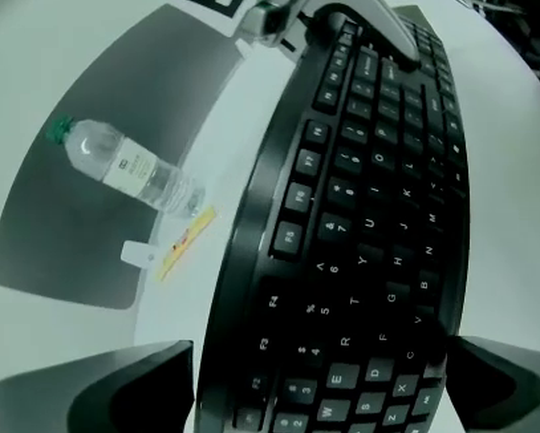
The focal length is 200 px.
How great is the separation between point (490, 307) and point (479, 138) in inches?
5.93

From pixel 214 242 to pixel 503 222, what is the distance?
303 millimetres

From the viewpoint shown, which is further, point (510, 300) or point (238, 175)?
point (238, 175)

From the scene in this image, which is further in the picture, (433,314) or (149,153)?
(149,153)

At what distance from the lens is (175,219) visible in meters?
0.343

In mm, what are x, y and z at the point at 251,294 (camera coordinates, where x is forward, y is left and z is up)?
(95, 10, -37)

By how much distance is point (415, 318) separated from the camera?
0.263ft

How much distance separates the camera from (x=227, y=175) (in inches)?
12.03

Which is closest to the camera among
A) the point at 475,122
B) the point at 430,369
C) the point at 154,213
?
the point at 430,369

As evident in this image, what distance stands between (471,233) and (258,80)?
1.542 ft

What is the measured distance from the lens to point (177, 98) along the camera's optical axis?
392mm

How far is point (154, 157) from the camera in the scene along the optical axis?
0.266 metres

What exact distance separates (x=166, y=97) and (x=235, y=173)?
0.810ft

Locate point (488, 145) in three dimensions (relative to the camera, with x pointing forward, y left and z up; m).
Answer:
(0.107, -0.186, 0.073)

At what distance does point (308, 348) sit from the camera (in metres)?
0.085

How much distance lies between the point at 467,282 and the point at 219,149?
382 millimetres

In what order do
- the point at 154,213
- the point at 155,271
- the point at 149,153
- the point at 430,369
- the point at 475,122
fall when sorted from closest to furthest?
the point at 430,369 → the point at 475,122 → the point at 149,153 → the point at 155,271 → the point at 154,213

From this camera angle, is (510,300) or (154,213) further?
(154,213)

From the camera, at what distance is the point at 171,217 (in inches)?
14.00

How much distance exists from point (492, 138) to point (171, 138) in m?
0.486

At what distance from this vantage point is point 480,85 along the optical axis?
0.416ft

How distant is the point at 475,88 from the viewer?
13.0 centimetres

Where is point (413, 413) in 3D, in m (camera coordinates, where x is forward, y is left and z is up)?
(0.064, -0.077, -0.119)
